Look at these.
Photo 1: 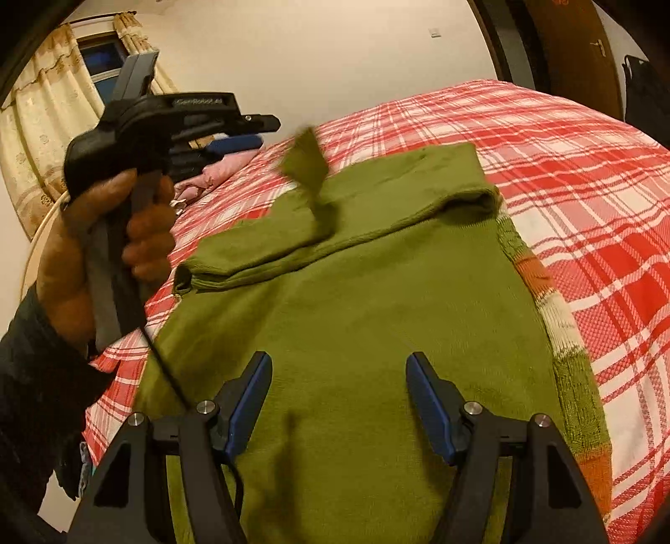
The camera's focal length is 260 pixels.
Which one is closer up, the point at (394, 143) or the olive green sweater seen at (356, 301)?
The olive green sweater seen at (356, 301).

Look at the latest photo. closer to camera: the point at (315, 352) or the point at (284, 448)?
The point at (284, 448).

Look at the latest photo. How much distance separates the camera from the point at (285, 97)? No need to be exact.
Approximately 152 cm.

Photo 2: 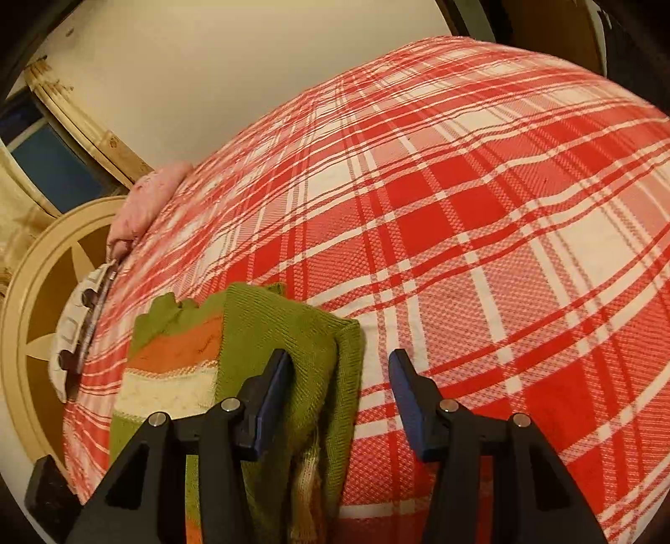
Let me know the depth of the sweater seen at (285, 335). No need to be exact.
Approximately 12 cm.

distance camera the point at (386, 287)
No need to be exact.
Approximately 14 cm.

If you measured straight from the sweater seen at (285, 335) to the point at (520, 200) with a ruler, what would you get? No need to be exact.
Approximately 15 cm.

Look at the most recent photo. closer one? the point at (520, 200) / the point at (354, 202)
The point at (520, 200).

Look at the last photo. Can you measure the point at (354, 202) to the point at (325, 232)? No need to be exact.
Approximately 3 cm.

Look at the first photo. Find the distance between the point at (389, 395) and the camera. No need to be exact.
Approximately 12 cm.

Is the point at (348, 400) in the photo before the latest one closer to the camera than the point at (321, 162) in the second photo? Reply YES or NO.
YES.

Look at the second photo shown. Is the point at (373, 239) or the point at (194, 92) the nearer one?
The point at (373, 239).

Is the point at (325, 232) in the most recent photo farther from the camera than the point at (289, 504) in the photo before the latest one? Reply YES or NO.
YES.

